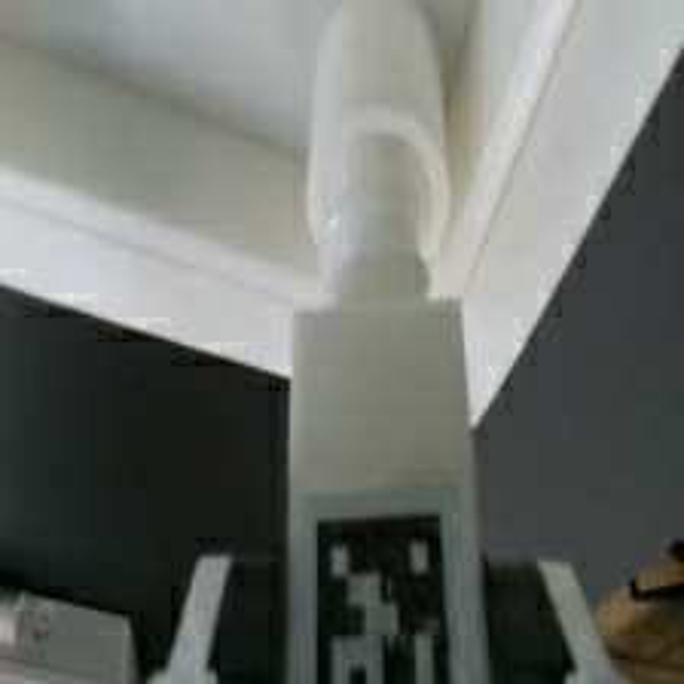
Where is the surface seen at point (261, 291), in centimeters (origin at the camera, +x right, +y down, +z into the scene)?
(-2.3, -0.7, 13.1)

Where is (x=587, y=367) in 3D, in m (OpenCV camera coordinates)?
(0.091, 0.007, 0.183)

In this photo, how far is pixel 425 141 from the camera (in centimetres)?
9.3

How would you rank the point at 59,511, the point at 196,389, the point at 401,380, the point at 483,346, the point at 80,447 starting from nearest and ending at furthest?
the point at 401,380 < the point at 483,346 < the point at 196,389 < the point at 80,447 < the point at 59,511

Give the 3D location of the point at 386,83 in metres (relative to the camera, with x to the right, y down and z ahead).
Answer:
(0.007, -0.027, 0.091)

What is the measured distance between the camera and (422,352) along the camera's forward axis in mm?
78

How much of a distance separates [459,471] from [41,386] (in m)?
0.199

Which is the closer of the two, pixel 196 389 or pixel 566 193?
pixel 566 193

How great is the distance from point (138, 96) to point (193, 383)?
0.084 metres

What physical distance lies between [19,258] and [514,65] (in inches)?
4.93

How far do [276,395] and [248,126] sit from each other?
8.2 centimetres

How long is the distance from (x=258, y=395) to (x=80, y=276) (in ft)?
0.273

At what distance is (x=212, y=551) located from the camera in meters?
0.279

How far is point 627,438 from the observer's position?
204 mm

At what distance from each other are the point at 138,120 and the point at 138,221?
0.73 inches

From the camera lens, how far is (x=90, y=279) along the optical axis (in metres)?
0.130

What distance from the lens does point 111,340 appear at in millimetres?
189

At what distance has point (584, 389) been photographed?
0.189 metres

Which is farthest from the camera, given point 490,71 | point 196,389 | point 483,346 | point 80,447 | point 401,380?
point 80,447

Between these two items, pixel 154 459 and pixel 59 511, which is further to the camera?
pixel 59 511

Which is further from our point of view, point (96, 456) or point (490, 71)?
point (96, 456)

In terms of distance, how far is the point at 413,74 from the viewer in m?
0.094

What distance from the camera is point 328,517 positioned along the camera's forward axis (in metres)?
0.073
